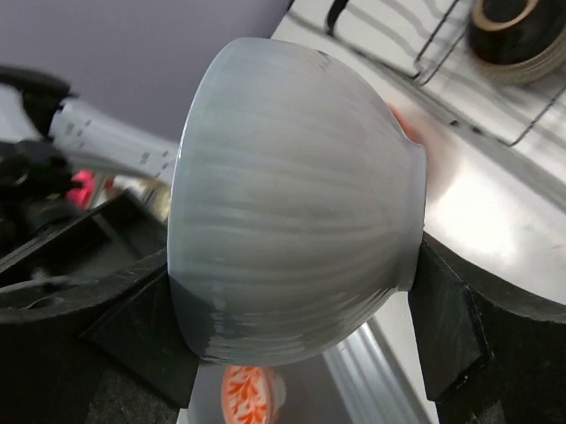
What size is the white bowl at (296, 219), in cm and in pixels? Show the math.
Real size ≈ 9.3 cm
Edge pixels: (280, 363), (314, 50)
Apparent size = sqrt((314 - 280)^2 + (363 - 50)^2) = 315 px
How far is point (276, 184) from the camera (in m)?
0.093
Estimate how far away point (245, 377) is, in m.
0.596
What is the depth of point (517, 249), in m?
0.385
